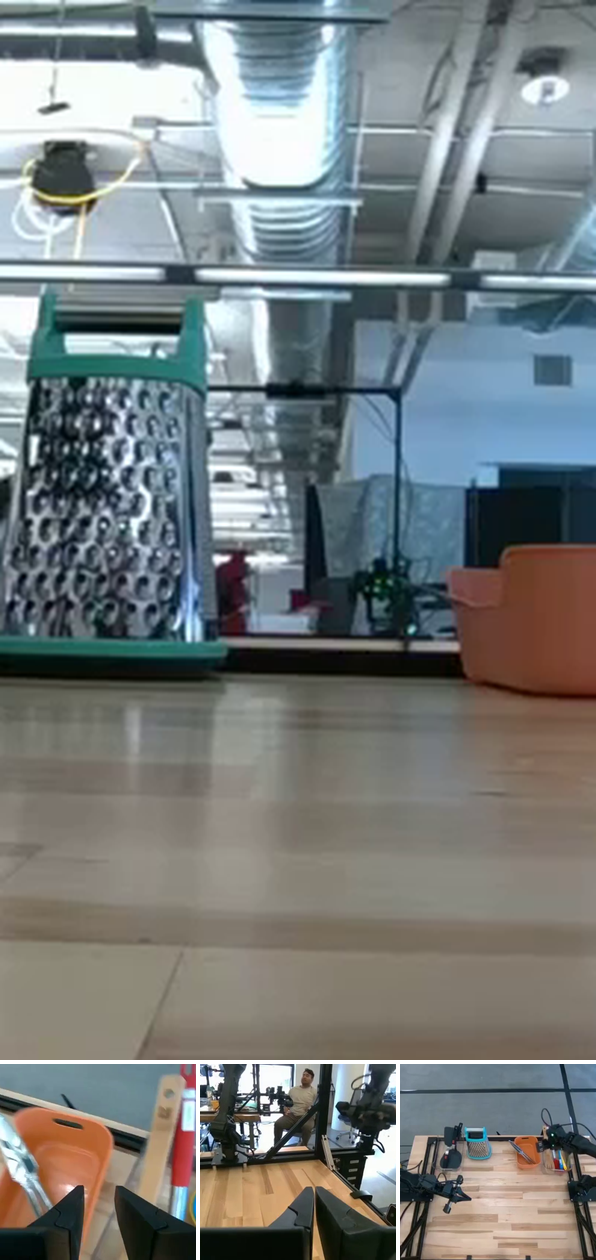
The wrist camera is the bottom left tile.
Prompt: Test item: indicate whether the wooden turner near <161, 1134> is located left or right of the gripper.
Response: right

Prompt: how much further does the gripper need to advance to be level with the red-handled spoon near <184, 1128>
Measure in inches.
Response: 3.1 inches or so.

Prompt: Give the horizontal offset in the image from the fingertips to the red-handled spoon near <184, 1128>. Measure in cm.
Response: I'd say 8.9 centimetres to the right.

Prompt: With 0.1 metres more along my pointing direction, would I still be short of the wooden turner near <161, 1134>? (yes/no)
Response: No.

